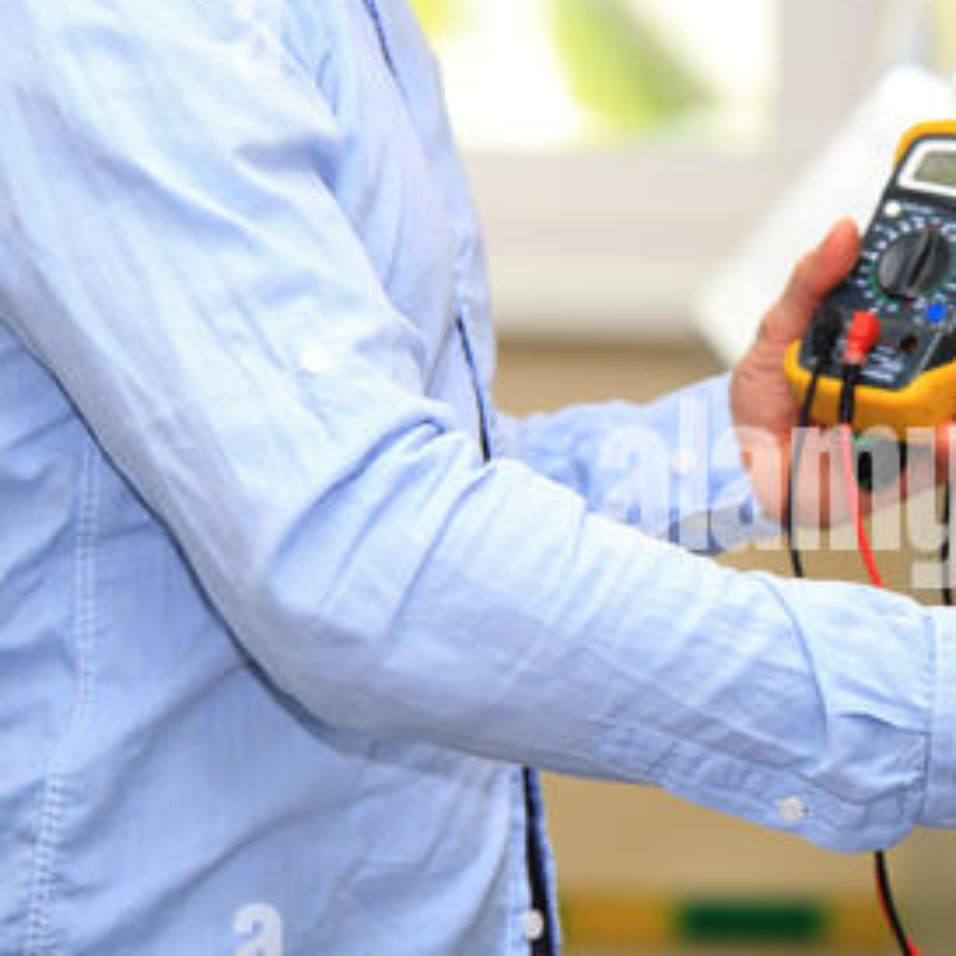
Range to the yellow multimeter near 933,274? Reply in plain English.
4.4 feet or so.
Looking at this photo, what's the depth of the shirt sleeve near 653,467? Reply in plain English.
It's 5.0 feet away.
